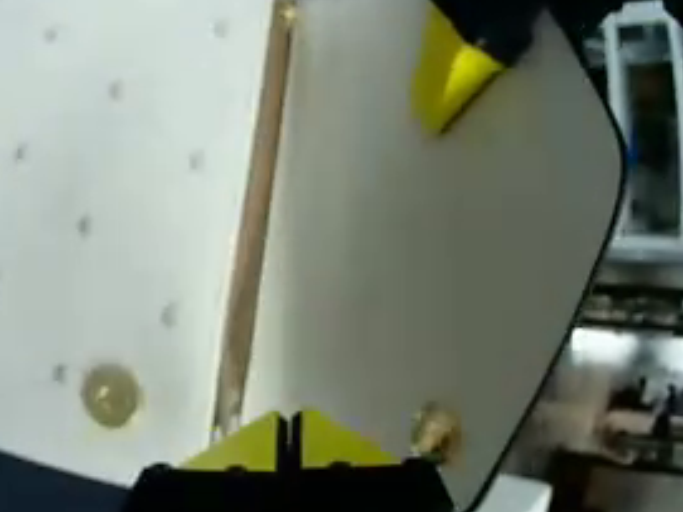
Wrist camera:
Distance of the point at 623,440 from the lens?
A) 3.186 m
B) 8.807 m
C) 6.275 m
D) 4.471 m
A
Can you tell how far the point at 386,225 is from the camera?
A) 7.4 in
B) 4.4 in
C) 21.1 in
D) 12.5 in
A
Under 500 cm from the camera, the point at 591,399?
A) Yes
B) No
A
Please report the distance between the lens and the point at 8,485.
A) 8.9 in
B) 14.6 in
A
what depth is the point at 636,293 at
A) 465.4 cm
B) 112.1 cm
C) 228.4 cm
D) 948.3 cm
C
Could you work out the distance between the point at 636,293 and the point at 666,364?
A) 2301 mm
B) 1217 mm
B
